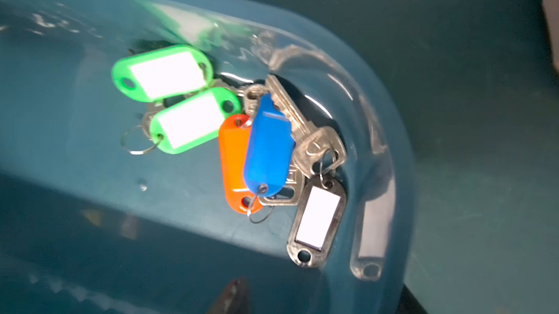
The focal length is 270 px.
Input: How long does the green tag at pixel column 158, row 74 measure from end to end?
A: 79 mm B: 47 mm C: 130 mm D: 216 mm
Output: B: 47 mm
Input: how far away is the blue tag at pixel column 271, row 142 from the green tag at pixel column 158, row 74
A: 23 mm B: 37 mm C: 60 mm
Output: C: 60 mm
